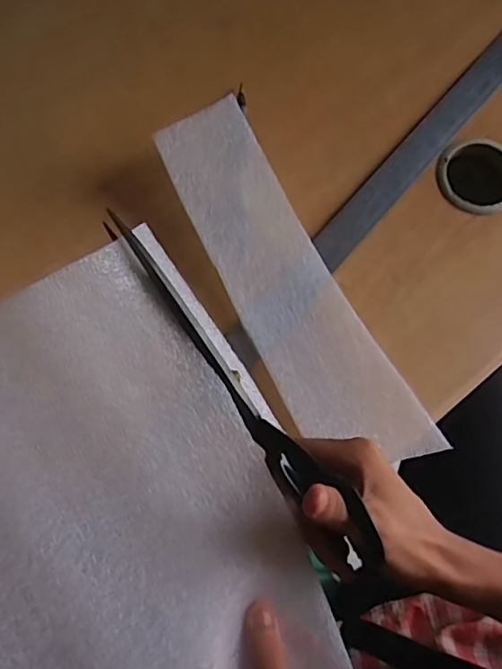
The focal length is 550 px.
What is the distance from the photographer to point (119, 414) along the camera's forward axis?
0.988ft

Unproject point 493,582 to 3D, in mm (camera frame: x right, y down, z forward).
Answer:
(135, 139, 305)

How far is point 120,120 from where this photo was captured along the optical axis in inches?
18.55

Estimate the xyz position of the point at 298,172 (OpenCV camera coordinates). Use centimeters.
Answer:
(3.8, -13.0, 45.7)

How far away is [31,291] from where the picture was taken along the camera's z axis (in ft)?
0.949

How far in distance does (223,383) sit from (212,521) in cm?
7.7

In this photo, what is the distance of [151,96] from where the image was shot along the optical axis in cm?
47.7

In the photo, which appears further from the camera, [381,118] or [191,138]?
[381,118]

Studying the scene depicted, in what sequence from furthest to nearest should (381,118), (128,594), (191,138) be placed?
(381,118)
(191,138)
(128,594)

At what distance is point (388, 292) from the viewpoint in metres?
0.436

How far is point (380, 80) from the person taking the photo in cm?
48.7

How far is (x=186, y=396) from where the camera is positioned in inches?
12.26

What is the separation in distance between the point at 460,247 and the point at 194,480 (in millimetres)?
287

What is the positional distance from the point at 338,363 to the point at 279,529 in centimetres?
14.2

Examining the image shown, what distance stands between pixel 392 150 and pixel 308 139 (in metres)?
0.070

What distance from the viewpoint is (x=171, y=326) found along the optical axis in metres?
0.315

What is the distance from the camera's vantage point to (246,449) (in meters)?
0.312

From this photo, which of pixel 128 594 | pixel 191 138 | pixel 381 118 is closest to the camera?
pixel 128 594

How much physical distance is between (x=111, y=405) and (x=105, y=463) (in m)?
0.032

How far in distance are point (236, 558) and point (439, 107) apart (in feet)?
1.294

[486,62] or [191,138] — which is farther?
[486,62]

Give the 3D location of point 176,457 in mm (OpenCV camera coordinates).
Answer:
(-42, 69, 305)
